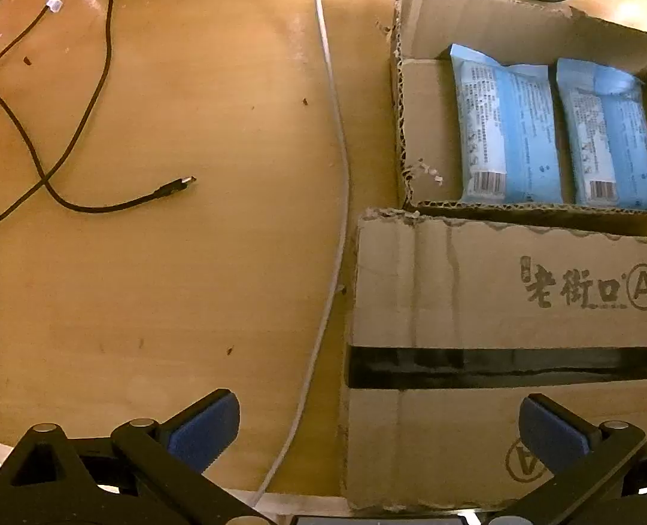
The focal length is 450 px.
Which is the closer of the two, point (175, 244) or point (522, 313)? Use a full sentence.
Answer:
Checking point (175, 244) against point (522, 313), the one with less depth is point (522, 313).
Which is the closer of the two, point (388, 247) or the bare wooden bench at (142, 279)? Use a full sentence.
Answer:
Checking point (388, 247) against the bare wooden bench at (142, 279), the one with less depth is point (388, 247).
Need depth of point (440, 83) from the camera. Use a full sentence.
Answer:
Measured from the camera, point (440, 83) is 27.8cm away.
